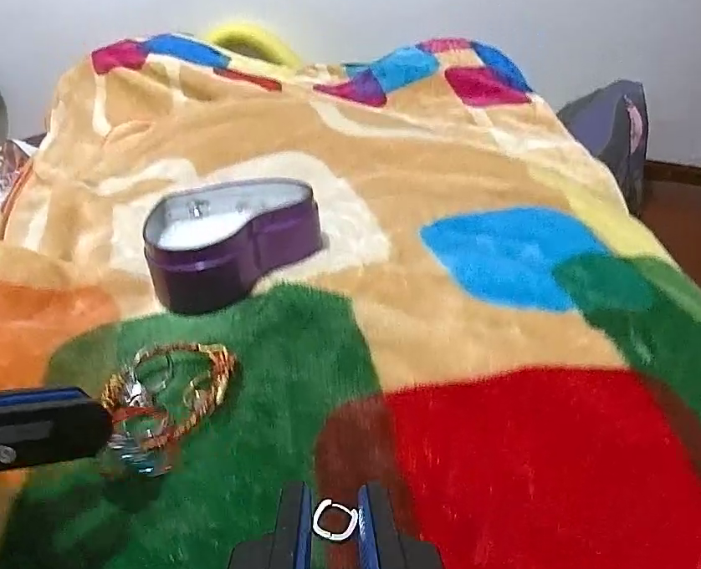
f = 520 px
the surface at (510,417) camera distance ... 0.172 m
the surface at (537,316) camera distance ... 0.219 m
the surface at (230,4) camera distance ... 1.358 m
the surface at (217,557) camera distance ... 0.139 m
the surface at (295,505) camera distance ... 0.101 m
the surface at (91,133) camera distance ... 0.631 m
line length the surface at (537,316) to the surface at (295,505) ... 0.154 m
